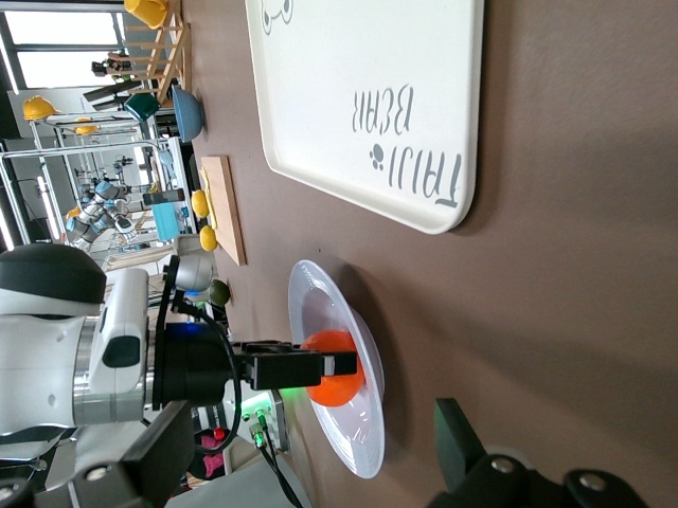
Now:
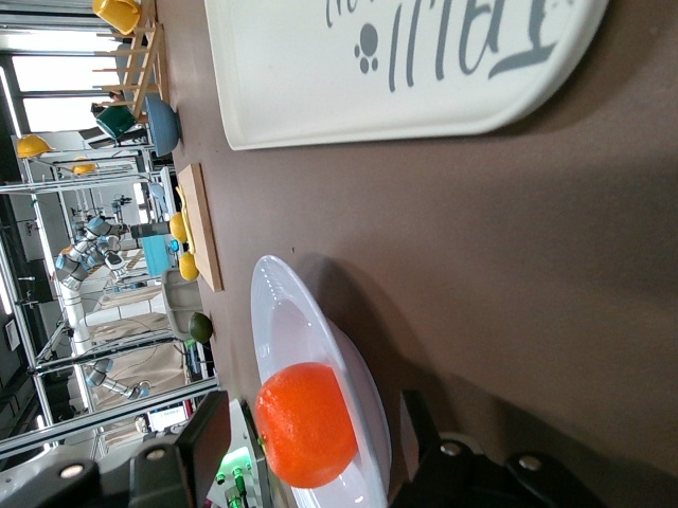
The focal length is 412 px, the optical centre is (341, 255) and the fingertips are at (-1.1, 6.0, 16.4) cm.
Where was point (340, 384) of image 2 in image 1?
[358, 343]
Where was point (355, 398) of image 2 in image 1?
[364, 351]
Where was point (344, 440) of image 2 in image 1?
[357, 376]
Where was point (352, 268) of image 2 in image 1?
[363, 272]
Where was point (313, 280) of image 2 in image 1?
[335, 274]
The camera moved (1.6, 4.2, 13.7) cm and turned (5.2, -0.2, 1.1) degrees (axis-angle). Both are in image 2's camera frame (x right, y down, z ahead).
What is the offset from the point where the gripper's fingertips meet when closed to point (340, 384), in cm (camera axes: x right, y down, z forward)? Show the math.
Match in image 1: (358, 343)
Lens distortion: small
Corrected for the turn = (358, 343) rotated by (-5.2, 0.2, -1.1) degrees = (362, 383)
Parallax in x = 362 - 340 = 22 px
Pixels from centre = 362 - 341 = 21 px
Depth = (focal length * move right - pixels from centre * move ahead) / parallax = (412 * 1.6 - 21 * 13.7) / 22 = (659.2 - 287.7) / 22 = 371.5 / 22 = 16.9 cm
Right of the camera = (x - centre x) * depth / focal length = (340 - 341) * 16.9 / 412 = 0.0 cm
Down from the camera = (y - centre y) * depth / focal length = (384 - 255) * 16.9 / 412 = 5.3 cm
Offset = (right, down, depth) - fingertips = (0.0, 5.3, 16.9) - (-1.1, 6.0, 16.4) = (1.1, -0.7, 0.5) cm
Between the fingers? maybe
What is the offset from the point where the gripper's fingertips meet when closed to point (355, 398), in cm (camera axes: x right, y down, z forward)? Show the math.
Match in image 1: (364, 351)
Lens distortion: small, but the shift is too small to rely on once the turn is undone
Estimated depth ~ 16.8 cm
Right of the camera = (x - centre x) * depth / focal length = (355 - 341) * 16.8 / 412 = 0.6 cm
Down from the camera = (y - centre y) * depth / focal length = (398 - 255) * 16.8 / 412 = 5.8 cm
Offset = (right, down, depth) - fingertips = (0.6, 5.8, 16.8) - (-1.1, 6.0, 16.4) = (1.7, -0.2, 0.4) cm
Between the fingers? yes
